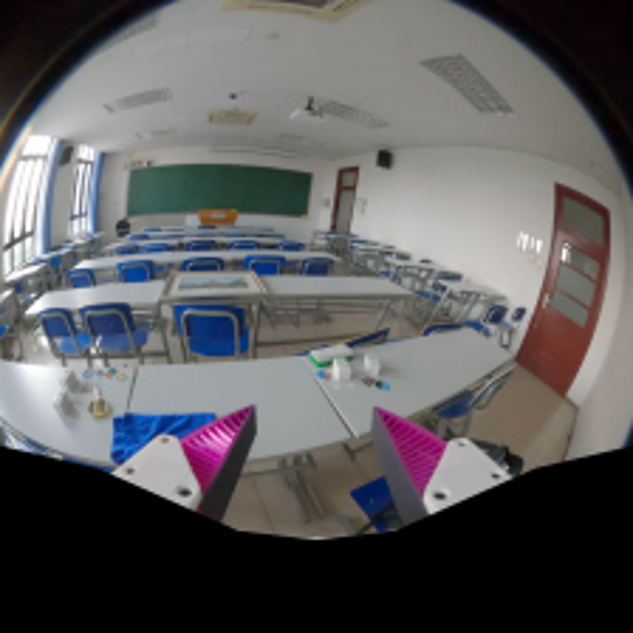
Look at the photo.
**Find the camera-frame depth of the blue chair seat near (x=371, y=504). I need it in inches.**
Maybe 26.5 inches.

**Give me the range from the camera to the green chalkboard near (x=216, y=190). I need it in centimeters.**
Roughly 585.5 centimeters from the viewpoint.

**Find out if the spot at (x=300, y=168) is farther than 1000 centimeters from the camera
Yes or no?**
No.

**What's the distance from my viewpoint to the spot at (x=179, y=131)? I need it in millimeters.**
Roughly 3529 millimeters from the viewpoint.

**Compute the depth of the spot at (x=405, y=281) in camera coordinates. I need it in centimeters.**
Approximately 462.5 centimeters.

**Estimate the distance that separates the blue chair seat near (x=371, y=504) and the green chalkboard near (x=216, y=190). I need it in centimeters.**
Somewhere around 728.9 centimeters.

